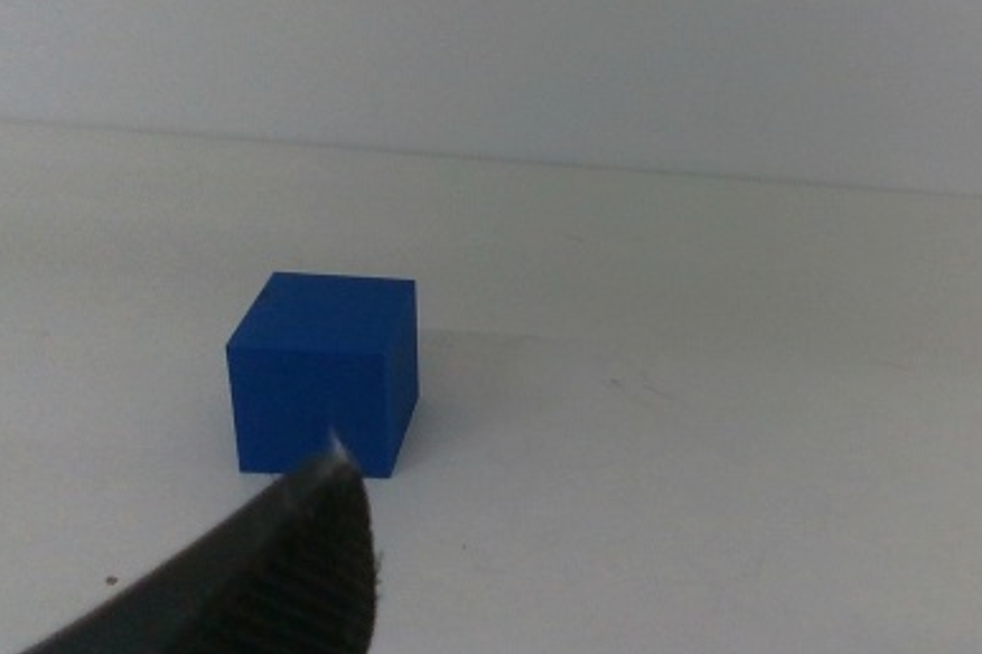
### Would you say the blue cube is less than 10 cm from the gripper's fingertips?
no

